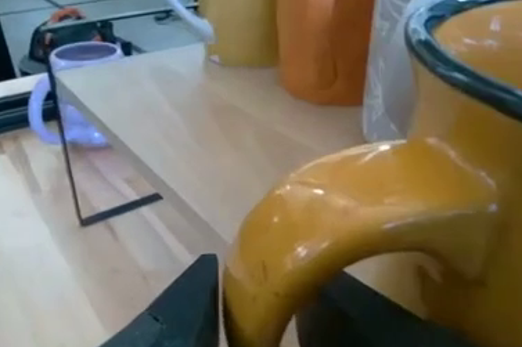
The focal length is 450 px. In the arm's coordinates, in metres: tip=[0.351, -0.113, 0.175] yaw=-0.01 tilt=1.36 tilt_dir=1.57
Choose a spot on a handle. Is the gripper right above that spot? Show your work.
Handle: pixel (346, 226)
Where the gripper would land: (251, 283)
Offset right in the image ≈ 0.015 m
Offset up in the image ≈ -0.018 m (measured parallel to the ground, though from here the point appears above the landing spot)
Image right, in the arm's axes = (cos(yaw), sin(yaw)) = (cos(-0.01), sin(-0.01)) = (1.000, -0.010)
Image up, in the arm's axes = (-sin(yaw), cos(yaw)) = (0.010, 1.000)
Move = offset right · image right + offset up · image up = 0.015 · (1.000, -0.010) + (-0.018) · (0.010, 1.000) = (0.015, -0.018) m
New position = tip + move = (0.351, -0.113) + (0.015, -0.018) = (0.366, -0.131) m
Distance to move = √(0.015² + (-0.018)²) = 0.023 m
Lined up (within 0.02 m)? 0.023 ≥ 0.02, so no
